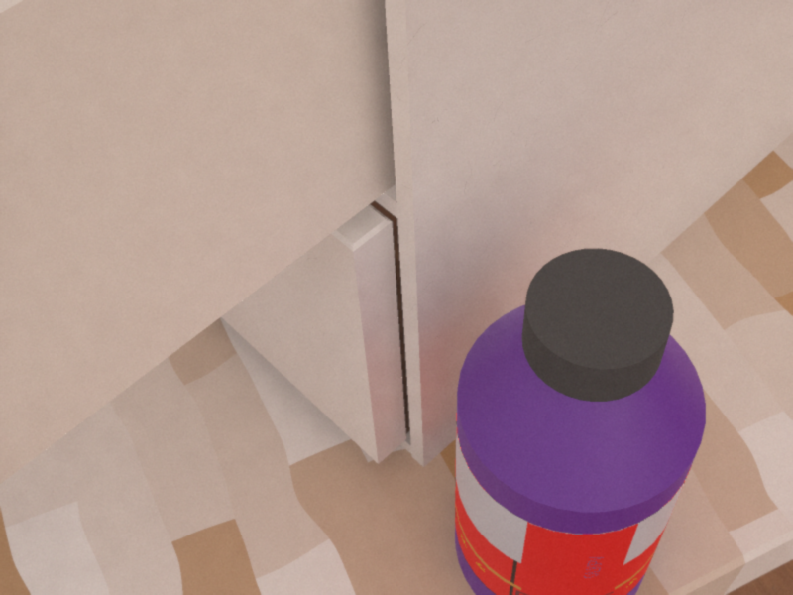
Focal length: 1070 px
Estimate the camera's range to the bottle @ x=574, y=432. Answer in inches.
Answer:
8.9
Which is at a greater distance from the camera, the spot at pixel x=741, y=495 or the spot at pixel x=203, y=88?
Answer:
spot at pixel x=741, y=495
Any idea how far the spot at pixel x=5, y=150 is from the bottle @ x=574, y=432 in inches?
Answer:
5.0
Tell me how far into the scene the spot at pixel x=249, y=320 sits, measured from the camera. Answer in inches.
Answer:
13.3
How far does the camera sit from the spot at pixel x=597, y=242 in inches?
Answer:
12.8
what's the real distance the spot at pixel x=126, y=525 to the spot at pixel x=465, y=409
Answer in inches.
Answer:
5.3
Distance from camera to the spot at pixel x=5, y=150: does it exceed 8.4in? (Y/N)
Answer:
N.
